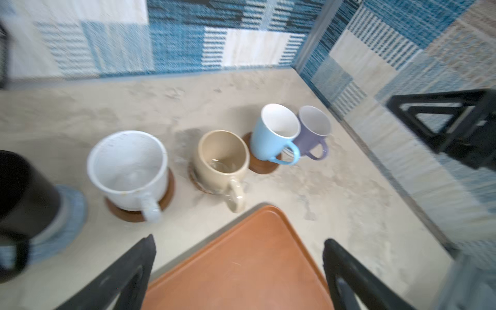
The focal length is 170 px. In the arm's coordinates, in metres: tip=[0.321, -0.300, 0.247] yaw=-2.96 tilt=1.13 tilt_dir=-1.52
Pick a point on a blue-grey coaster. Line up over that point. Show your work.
Blue-grey coaster: at (42, 251)
Spot straight below the gripper: (196, 275)
Gap right in the picture ≈ -0.208 m
Gap up in the picture ≈ 0.023 m
Picture right, in the arm's axes = (cos(yaw), sin(yaw)) = (cos(-2.96), sin(-2.96)) = (-0.984, -0.181)
Picture up, in the arm's axes = (-sin(yaw), cos(yaw)) = (0.181, -0.984)
Move = gap right · picture right + gap up · picture up = -0.208 · (-0.984, -0.181) + 0.023 · (0.181, -0.984) = (0.209, 0.015) m
Goal = tip + move = (0.321, -0.300) + (0.209, 0.015) = (0.530, -0.285) m
Length of the move = √(0.209² + 0.015²) = 0.210 m
Lined up already (within 0.02 m)? 0.210 ≥ 0.02, so no
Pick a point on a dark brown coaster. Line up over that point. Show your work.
Dark brown coaster: at (133, 216)
Spot straight below the gripper: (196, 275)
Gap right in the picture ≈ -0.111 m
Gap up in the picture ≈ 0.072 m
Picture right, in the arm's axes = (cos(yaw), sin(yaw)) = (cos(-2.96), sin(-2.96)) = (-0.984, -0.181)
Picture up, in the arm's axes = (-sin(yaw), cos(yaw)) = (0.181, -0.984)
Move = gap right · picture right + gap up · picture up = -0.111 · (-0.984, -0.181) + 0.072 · (0.181, -0.984) = (0.122, -0.051) m
Goal = tip + move = (0.321, -0.300) + (0.122, -0.051) = (0.443, -0.351) m
Length of the move = √(0.122² + (-0.051)²) = 0.132 m
Lined up already (within 0.02 m)? 0.132 ≥ 0.02, so no
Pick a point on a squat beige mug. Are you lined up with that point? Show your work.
Squat beige mug: at (221, 156)
Spot straight below the gripper: (196, 275)
Gap right in the picture ≈ 0.021 m
Gap up in the picture ≈ 0.189 m
Picture right, in the arm's axes = (cos(yaw), sin(yaw)) = (cos(-2.96), sin(-2.96)) = (-0.984, -0.181)
Picture up, in the arm's axes = (-sin(yaw), cos(yaw)) = (0.181, -0.984)
Move = gap right · picture right + gap up · picture up = 0.021 · (-0.984, -0.181) + 0.189 · (0.181, -0.984) = (0.014, -0.190) m
Goal = tip + move = (0.321, -0.300) + (0.014, -0.190) = (0.335, -0.490) m
Length of the move = √(0.014² + (-0.190)²) = 0.191 m
Lined up (within 0.02 m)? 0.191 ≥ 0.02, so no
